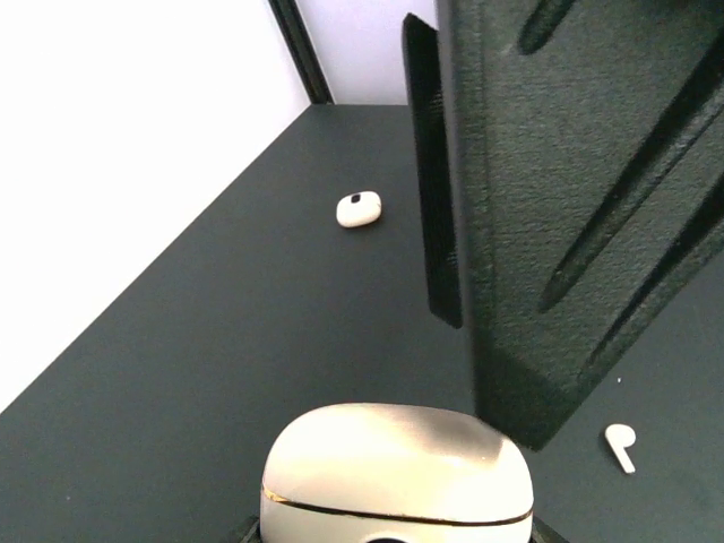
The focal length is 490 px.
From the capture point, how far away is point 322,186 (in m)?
0.671

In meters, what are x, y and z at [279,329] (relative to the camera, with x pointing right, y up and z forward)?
(-0.083, -0.059, 0.507)

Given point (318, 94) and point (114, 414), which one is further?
point (318, 94)

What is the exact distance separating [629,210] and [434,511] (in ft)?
0.191

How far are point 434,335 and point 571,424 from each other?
0.138 m

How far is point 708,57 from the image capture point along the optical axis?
62 mm

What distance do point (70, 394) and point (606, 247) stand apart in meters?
0.600

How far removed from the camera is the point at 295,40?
2.703 ft

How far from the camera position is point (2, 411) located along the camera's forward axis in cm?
58.5

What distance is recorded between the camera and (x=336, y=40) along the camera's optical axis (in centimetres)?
80.8

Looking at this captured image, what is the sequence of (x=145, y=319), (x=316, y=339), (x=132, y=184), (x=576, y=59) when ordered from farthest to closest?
(x=132, y=184), (x=145, y=319), (x=316, y=339), (x=576, y=59)

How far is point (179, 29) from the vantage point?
0.676 metres

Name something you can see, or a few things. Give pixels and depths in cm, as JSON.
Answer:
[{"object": "closed charging case", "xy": [397, 481], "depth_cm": 8.4}]

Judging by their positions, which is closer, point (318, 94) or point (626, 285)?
point (626, 285)

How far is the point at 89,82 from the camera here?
598 millimetres

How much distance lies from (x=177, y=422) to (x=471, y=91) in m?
0.471

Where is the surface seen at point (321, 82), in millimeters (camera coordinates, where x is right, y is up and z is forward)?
(-70, 335, 879)

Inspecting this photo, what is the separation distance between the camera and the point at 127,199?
661 mm
